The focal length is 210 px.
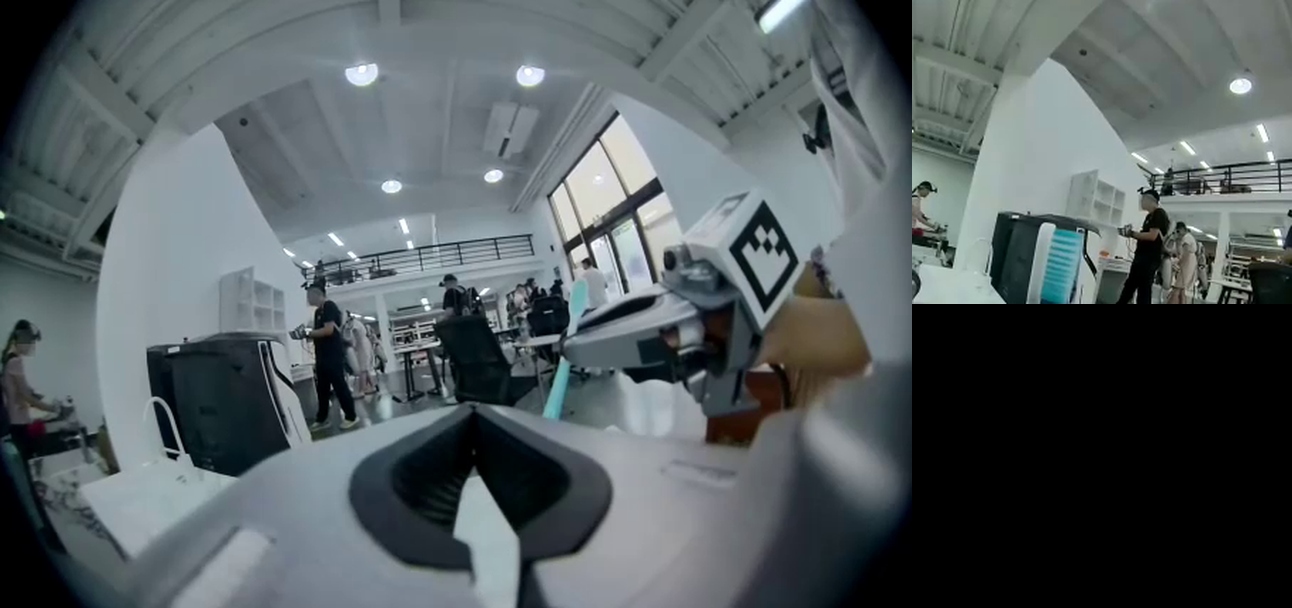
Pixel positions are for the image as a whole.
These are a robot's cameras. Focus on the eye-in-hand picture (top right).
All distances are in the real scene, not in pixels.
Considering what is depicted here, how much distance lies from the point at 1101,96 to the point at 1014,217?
633.5 cm

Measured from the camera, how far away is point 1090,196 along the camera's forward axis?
2905mm

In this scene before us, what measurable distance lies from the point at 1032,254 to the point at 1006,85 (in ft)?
4.993

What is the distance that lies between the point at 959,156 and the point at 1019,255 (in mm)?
3966

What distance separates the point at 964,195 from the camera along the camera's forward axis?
168.71 inches

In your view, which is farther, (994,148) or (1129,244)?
(1129,244)

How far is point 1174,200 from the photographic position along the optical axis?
6.155m

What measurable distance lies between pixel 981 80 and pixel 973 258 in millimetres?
1859

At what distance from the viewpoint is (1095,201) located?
3.126 meters

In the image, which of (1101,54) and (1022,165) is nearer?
(1022,165)

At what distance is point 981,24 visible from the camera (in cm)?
168.4

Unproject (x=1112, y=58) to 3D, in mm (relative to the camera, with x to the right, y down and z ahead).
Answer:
(347, -2451, 5864)

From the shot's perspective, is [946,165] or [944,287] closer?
[944,287]

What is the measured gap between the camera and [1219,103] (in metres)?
6.227

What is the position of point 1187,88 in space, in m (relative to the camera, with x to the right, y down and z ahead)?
(2.464, -1.871, 6.509)

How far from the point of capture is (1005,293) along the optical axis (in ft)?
3.884

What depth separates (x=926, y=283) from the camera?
735 mm
